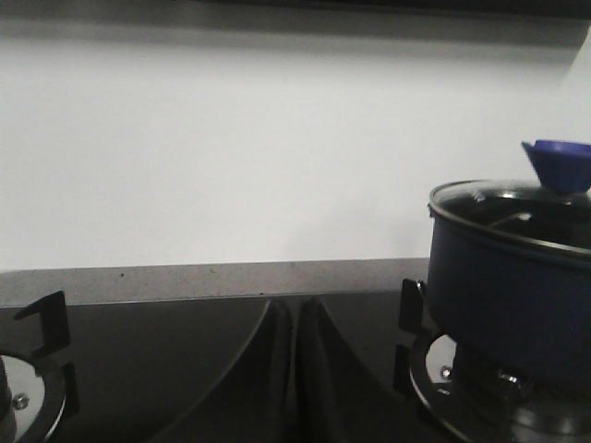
the surface at (x=533, y=57) observed depth:
556 mm
camera depth of the surface at (x=460, y=360):
347 mm
the surface at (x=430, y=377) distance from viewpoint:
351 mm
